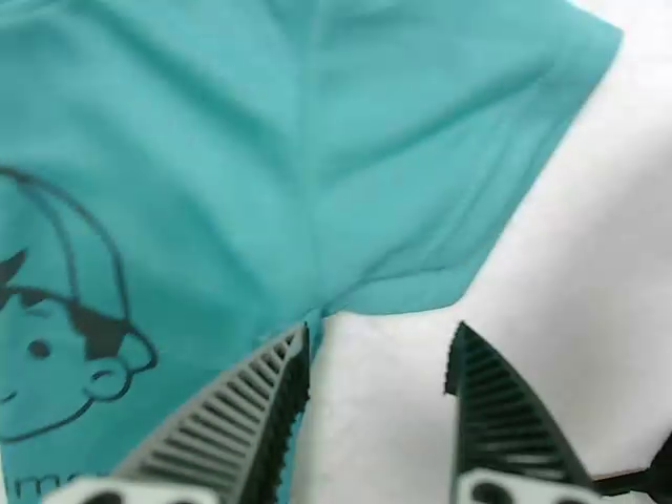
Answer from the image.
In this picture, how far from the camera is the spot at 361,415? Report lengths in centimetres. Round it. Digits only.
23
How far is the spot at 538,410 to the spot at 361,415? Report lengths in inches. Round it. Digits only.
6
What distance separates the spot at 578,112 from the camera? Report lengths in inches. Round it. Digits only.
7
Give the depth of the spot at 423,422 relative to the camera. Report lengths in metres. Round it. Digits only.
0.23
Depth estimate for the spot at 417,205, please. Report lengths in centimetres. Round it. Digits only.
19
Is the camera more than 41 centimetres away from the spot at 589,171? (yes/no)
No
